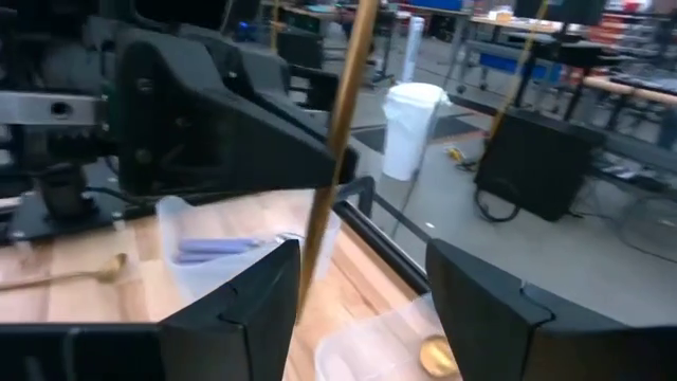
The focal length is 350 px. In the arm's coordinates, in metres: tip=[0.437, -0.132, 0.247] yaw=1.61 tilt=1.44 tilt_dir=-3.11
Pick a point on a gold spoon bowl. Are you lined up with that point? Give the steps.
Gold spoon bowl: pixel (435, 356)
Where the gripper would land, going straight down: below the image
Gap right in the image ≈ 0.111 m
Gap up in the image ≈ 0.139 m
Image right, in the arm's axes = (cos(yaw), sin(yaw)) = (cos(1.61), sin(1.61)) = (-0.039, 0.999)
Image up, in the arm's axes = (-sin(yaw), cos(yaw)) = (-0.999, -0.039)
Move = gap right × image right + gap up × image up = 0.111 × (-0.039, 0.999) + 0.139 × (-0.999, -0.039) = (-0.143, 0.105) m
New position = tip + move = (0.437, -0.132) + (-0.143, 0.105) = (0.294, -0.027) m
Distance to move = √((-0.143)² + 0.105²) = 0.177 m
Lined up (within 0.02 m)? 0.177 ≥ 0.02, so no
